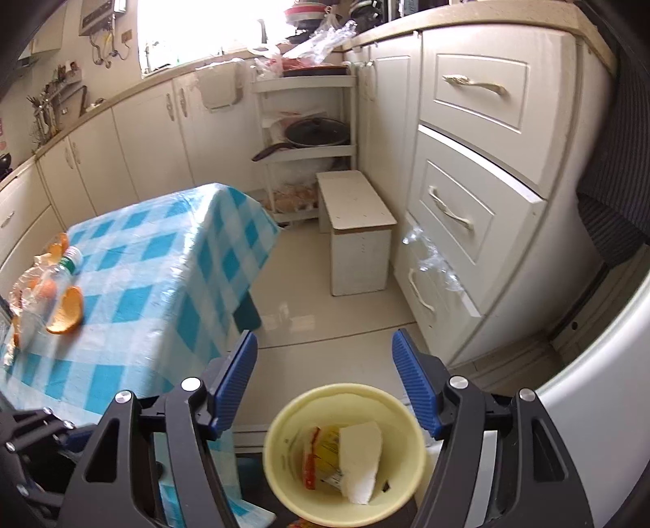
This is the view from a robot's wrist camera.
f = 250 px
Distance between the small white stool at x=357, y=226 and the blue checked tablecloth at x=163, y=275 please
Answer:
0.466 meters.
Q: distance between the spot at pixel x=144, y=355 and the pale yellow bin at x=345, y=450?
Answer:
0.381 meters.
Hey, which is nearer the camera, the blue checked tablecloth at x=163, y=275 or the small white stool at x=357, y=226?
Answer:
The blue checked tablecloth.
